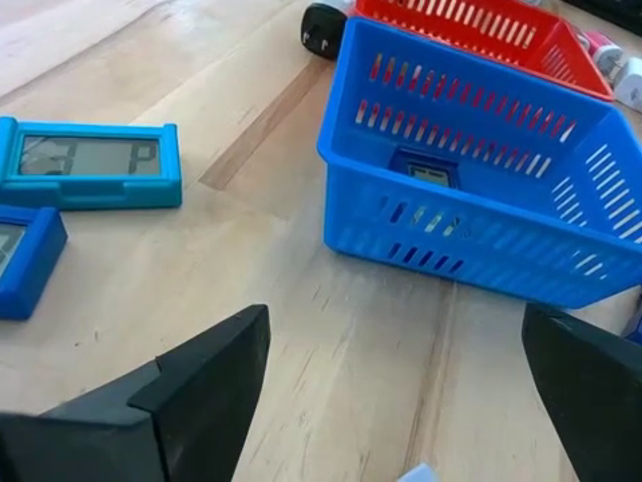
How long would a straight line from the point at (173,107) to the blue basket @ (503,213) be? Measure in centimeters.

Approximately 16.7 centimeters.

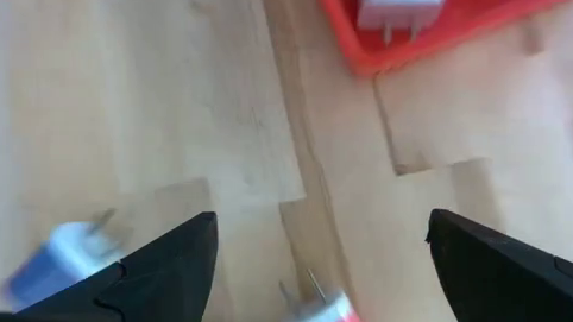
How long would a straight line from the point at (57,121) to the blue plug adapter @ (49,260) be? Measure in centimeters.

Approximately 7.5 centimeters.

